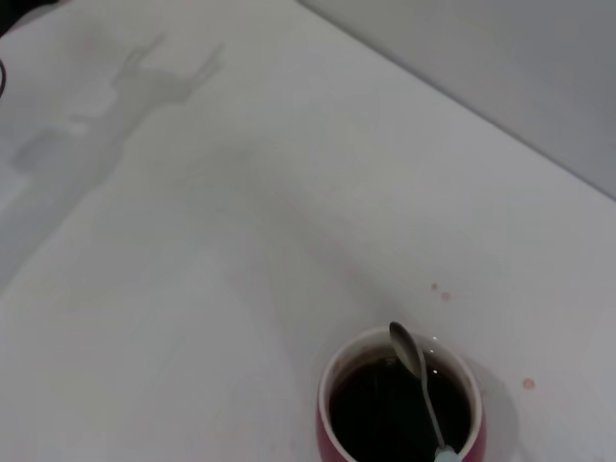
Is the point at (523, 423) farther from the camera than the blue spoon @ (417, 372), or is it the other way around?
A: the point at (523, 423)
B: the blue spoon @ (417, 372)
Answer: A
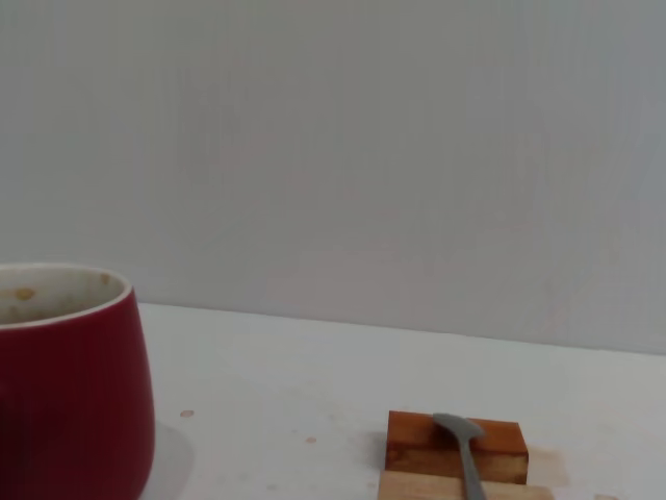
Is the point at (118, 128) farther from the camera than the spoon @ (464, 448), or is it the other way around?
A: the spoon @ (464, 448)
B: the point at (118, 128)
Answer: B
